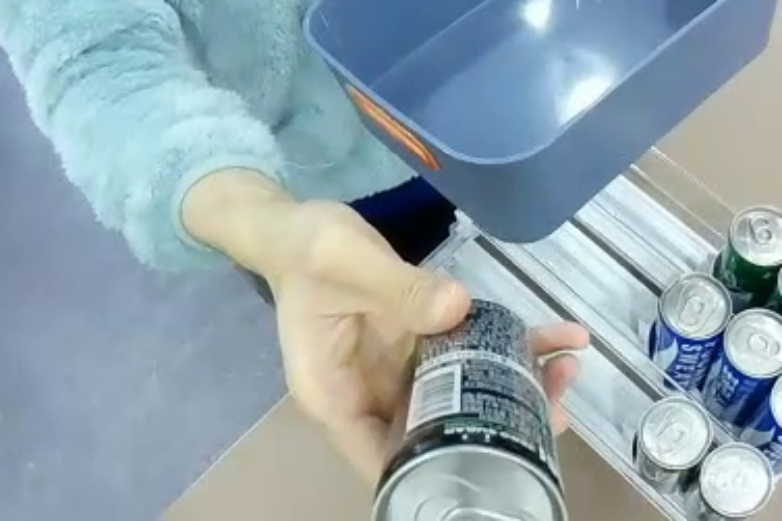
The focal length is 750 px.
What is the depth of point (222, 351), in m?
1.75
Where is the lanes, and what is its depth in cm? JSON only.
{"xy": [592, 283], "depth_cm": 68.0}
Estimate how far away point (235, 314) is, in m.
1.78
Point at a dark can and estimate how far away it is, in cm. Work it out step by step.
Position in the image: (471, 484)
Edges: (384, 471), (553, 438)
Size in the image = √((553 − 384)² + (471 − 438)²) = 172 px
Real size ≈ 4.8 cm
Distance from the camera = focal length × real size / size in the image = 750 × 4.8 / 172 = 20.9 cm
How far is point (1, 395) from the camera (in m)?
1.83
